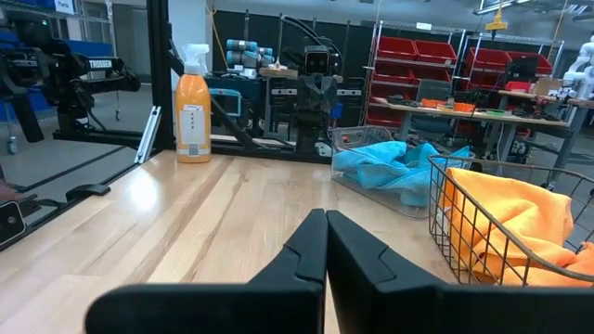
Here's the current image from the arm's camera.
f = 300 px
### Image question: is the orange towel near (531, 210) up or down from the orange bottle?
Down.

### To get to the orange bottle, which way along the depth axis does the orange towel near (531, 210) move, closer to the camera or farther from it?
Farther.

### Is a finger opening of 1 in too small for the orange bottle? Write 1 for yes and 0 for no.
1

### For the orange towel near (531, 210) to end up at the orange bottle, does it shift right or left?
Left.

